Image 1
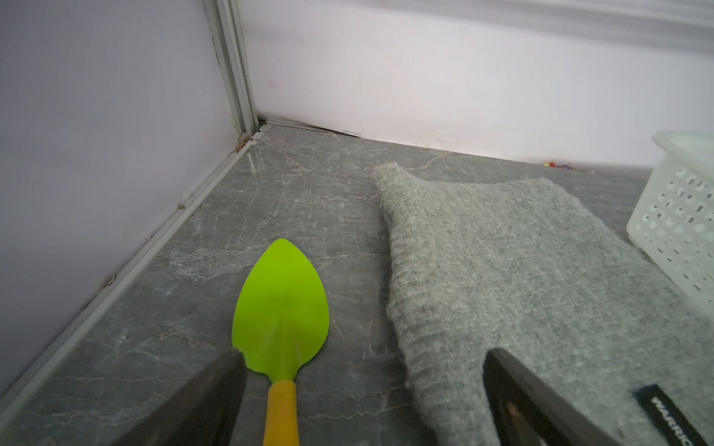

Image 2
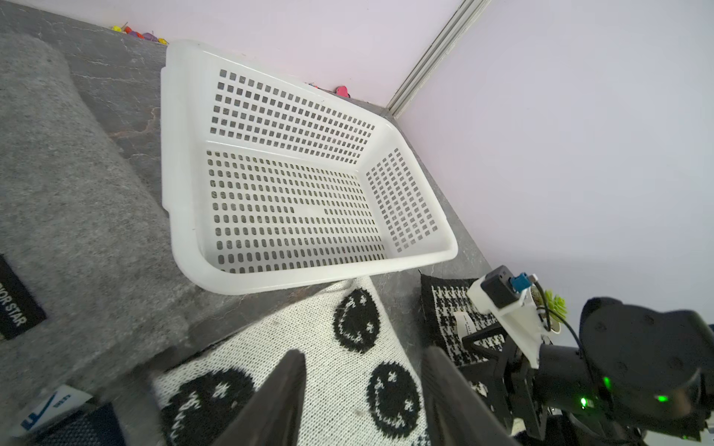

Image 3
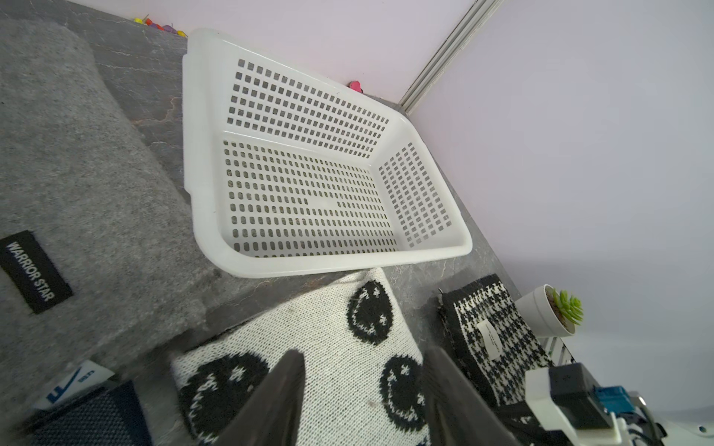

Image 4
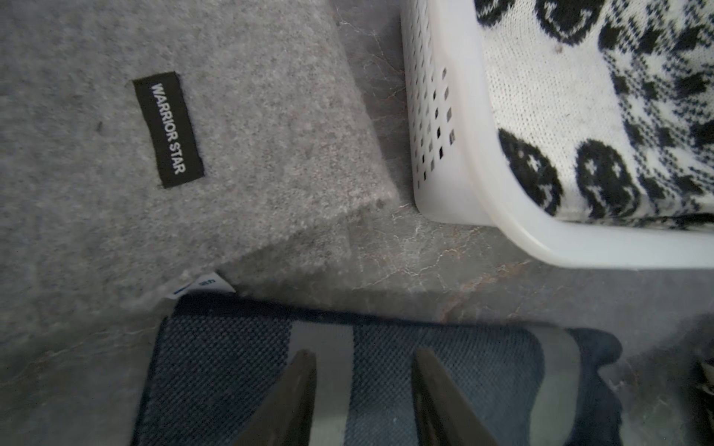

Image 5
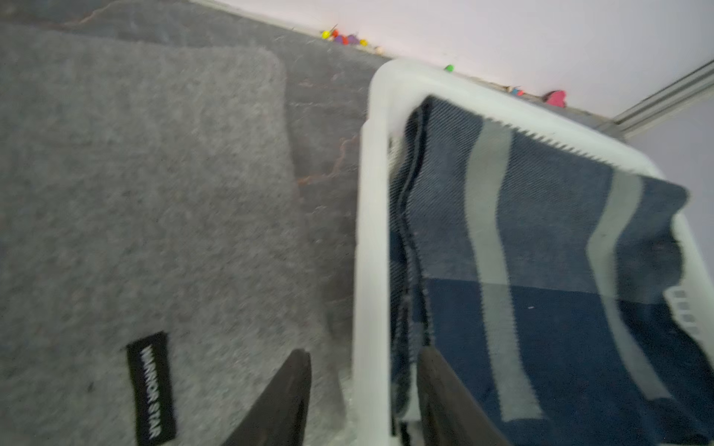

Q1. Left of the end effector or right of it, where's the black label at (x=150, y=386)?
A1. With respect to the fingers, the black label at (x=150, y=386) is located on the left.

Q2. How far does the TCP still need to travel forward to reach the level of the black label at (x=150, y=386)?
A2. Along the gripper's pointing direction, the black label at (x=150, y=386) lies ahead of the fingertips by 0.017 m.

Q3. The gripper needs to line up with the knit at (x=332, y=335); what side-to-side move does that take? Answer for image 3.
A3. The off-center distance of the knit at (x=332, y=335) from the gripper centerline is 0.029 m to the left.

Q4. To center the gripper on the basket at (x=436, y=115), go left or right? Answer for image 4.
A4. To bring the tool in line with the basket at (x=436, y=115), nudge it right.

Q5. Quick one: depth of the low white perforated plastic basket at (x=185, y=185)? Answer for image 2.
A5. The distance between the lens and the low white perforated plastic basket at (x=185, y=185) is 0.182 m.

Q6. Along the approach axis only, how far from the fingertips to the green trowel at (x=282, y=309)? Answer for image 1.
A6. In the gripper's forward direction, the gap from the tips to the green trowel at (x=282, y=309) measures 0.088 m.

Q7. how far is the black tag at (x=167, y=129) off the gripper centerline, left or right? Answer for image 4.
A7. The off-center distance of the black tag at (x=167, y=129) from the gripper centerline is 0.083 m to the left.

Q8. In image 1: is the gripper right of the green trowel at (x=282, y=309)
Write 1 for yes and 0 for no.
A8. 1

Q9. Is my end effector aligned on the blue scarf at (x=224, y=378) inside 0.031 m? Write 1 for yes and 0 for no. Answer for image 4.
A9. 0

